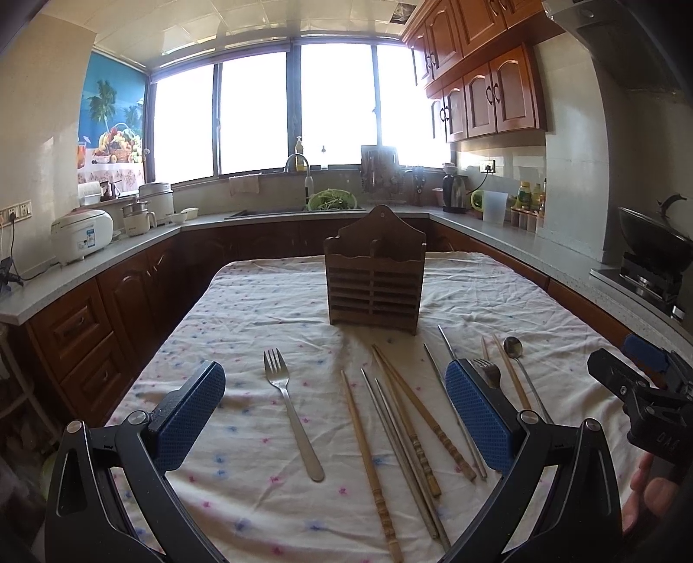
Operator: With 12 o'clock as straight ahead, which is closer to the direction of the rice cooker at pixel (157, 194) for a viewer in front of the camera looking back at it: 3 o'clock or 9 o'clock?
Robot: 3 o'clock
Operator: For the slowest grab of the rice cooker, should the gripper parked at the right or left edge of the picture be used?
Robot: right
